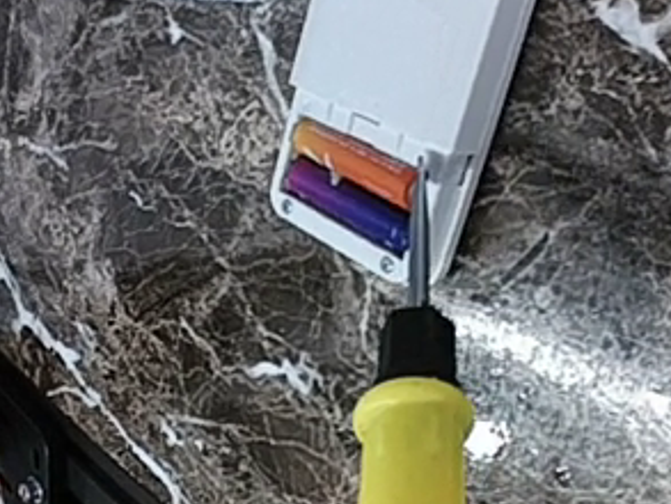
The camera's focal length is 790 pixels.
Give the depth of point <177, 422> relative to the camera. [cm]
about 27.4 centimeters

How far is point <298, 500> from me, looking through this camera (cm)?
about 23.7 centimeters

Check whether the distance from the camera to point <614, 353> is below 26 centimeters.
yes

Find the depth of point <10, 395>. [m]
about 0.350 meters

